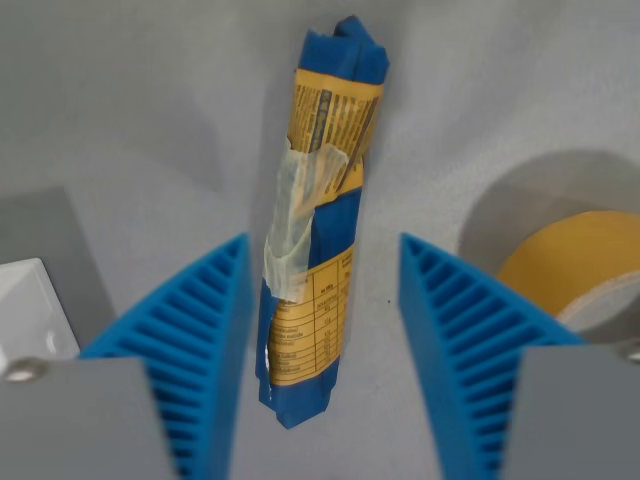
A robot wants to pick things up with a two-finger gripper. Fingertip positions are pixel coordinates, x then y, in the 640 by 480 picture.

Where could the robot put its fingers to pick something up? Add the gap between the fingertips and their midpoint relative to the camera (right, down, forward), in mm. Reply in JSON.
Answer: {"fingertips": [[240, 227], [383, 242]], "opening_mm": 56, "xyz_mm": [-4, -4, 237]}

